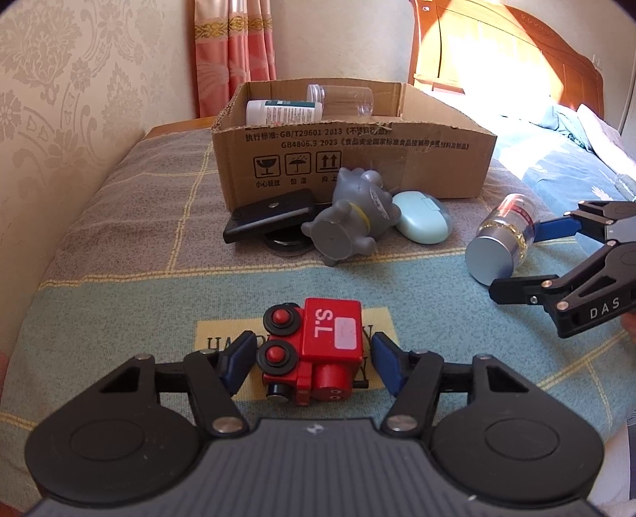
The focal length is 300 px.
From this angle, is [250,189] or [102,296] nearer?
[102,296]

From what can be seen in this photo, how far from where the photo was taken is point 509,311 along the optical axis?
18.1 cm

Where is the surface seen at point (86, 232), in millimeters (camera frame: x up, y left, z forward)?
(33, 212, 216)

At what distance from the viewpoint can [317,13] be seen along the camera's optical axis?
99.9cm

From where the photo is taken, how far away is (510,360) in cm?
15.3

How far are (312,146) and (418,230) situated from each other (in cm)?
10.3

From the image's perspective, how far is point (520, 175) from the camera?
66.0cm

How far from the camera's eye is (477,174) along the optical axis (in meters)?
0.248

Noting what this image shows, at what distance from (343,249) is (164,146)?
31.0 centimetres

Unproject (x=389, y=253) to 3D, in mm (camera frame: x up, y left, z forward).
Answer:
(10, -57, 219)

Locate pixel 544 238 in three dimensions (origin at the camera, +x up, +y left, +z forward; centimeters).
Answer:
(2.7, -21.7, 21.6)

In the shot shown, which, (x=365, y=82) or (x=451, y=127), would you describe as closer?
(x=451, y=127)

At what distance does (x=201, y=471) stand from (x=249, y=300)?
5.70 inches

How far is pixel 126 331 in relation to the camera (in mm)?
163

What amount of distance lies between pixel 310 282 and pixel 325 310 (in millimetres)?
51

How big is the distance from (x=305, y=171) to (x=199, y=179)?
131 millimetres

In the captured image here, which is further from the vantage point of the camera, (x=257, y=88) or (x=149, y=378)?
(x=257, y=88)

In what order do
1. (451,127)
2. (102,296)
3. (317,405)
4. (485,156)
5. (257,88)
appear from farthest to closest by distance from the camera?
(257,88) > (485,156) > (451,127) > (102,296) > (317,405)

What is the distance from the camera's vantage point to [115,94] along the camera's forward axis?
0.310 metres

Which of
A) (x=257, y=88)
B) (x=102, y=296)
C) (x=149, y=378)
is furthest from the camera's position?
(x=257, y=88)

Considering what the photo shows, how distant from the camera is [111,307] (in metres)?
0.176

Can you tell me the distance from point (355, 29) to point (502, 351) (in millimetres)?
1511

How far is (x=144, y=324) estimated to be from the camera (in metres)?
0.169
